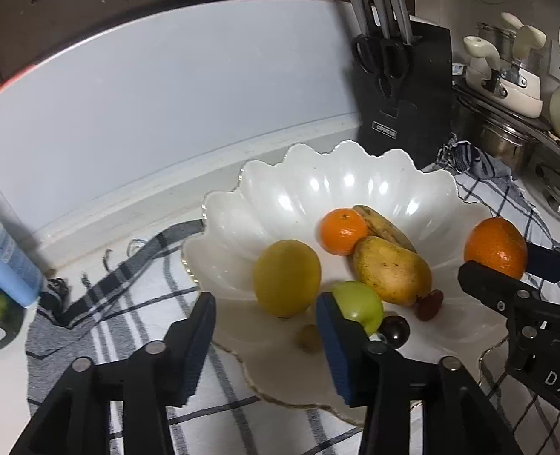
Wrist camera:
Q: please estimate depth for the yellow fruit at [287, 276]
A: roughly 188mm
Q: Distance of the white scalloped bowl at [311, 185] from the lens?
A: roughly 294mm
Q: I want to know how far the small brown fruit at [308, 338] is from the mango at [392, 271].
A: roughly 86mm
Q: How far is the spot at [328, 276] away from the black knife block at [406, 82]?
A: roughly 246mm
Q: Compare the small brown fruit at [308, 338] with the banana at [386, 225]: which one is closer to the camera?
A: the small brown fruit
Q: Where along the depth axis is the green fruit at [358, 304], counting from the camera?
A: roughly 172mm
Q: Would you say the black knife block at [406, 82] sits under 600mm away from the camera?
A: yes
